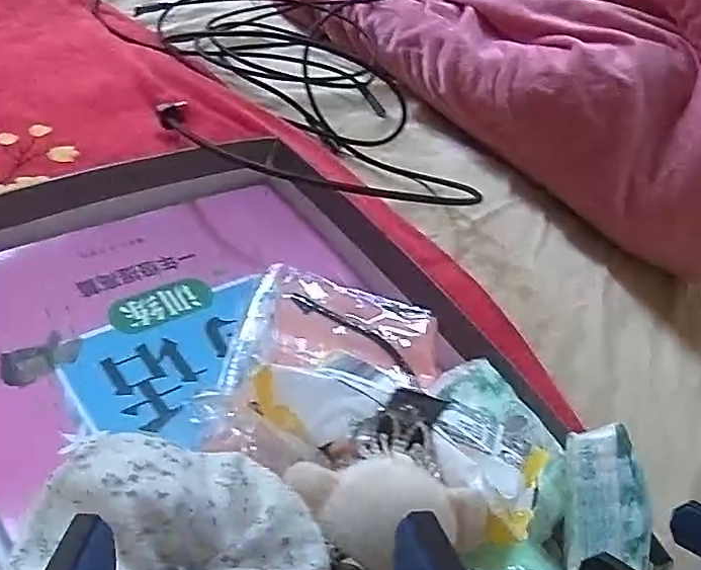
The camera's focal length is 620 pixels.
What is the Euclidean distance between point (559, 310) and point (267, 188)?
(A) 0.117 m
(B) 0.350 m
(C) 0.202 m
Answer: C
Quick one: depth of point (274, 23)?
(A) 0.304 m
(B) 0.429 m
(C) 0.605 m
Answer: C
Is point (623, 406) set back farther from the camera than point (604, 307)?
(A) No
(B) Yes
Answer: A
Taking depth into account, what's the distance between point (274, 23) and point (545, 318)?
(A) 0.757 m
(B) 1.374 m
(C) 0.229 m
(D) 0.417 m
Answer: D
